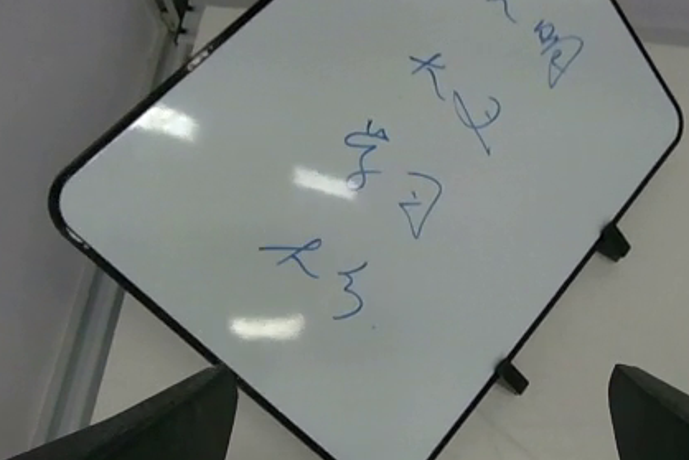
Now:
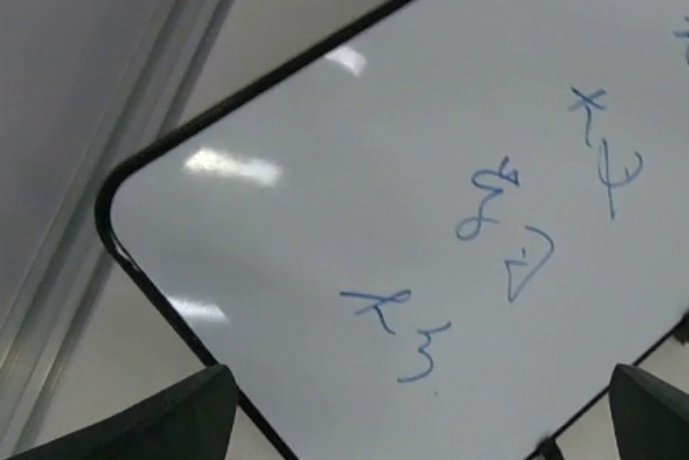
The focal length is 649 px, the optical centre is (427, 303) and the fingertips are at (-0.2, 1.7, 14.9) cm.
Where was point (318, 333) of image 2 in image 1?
[249, 283]
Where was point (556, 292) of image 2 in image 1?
[458, 225]
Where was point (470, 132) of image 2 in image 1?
[331, 105]
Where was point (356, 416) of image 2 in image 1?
[305, 353]
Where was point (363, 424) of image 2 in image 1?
[314, 360]
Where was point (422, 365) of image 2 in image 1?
[352, 302]
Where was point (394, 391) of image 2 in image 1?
[333, 328]
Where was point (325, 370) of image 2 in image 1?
[265, 314]
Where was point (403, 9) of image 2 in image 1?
[252, 20]
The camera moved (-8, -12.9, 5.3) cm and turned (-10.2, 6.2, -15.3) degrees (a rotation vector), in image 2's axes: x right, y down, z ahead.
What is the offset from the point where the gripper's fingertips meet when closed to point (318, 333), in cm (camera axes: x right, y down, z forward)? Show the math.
In image 1: (249, 283)
Lens distortion: small
Without the rotation = (249, 283) rotated by (10.2, -6.2, 15.3) degrees = (194, 104)
Disparity in y = 104 - 333 = -229 px
Pixels from centre = 104 - 303 = -199 px
Depth = (focal length · move down - pixels from centre · move ahead) / disparity = (649 · (-12.9) - (-199) · 5.3) / (-229) = (-8372.1 - (-1054.7)) / (-229) = -7317.4 / (-229) = 32.0 cm
Right of the camera = (x - centre x) · depth / focal length = (318 - 427) · 32.0 / 649 = -5.4 cm
Down from the camera = (y - centre y) · depth / focal length = (333 - 303) · 32.0 / 649 = 1.5 cm
Offset = (right, down, depth) - fingertips = (-5.4, 1.5, 32.0) - (-0.2, 1.7, 14.9) = (-5.2, -0.2, 17.1) cm
If I closed now, would that point be between the fingertips? no
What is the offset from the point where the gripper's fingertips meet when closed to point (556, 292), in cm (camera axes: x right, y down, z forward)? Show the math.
In image 1: (458, 225)
Lens distortion: small
Without the rotation = (458, 225) rotated by (10.2, -6.2, 15.3) degrees = (424, 107)
Disparity in y = 107 - 292 = -185 px
Pixels from centre = 107 - 303 = -196 px
Depth = (focal length · move down - pixels from centre · move ahead) / disparity = (649 · (-12.9) - (-196) · 5.3) / (-185) = (-8372.1 - (-1038.8)) / (-185) = -7333.3 / (-185) = 39.6 cm
Right of the camera = (x - centre x) · depth / focal length = (556 - 427) · 39.6 / 649 = 7.9 cm
Down from the camera = (y - centre y) · depth / focal length = (292 - 303) · 39.6 / 649 = -0.7 cm
Offset = (right, down, depth) - fingertips = (7.9, -0.7, 39.6) - (-0.2, 1.7, 14.9) = (8.1, -2.4, 24.7) cm
If I closed now, would that point be between the fingertips? no
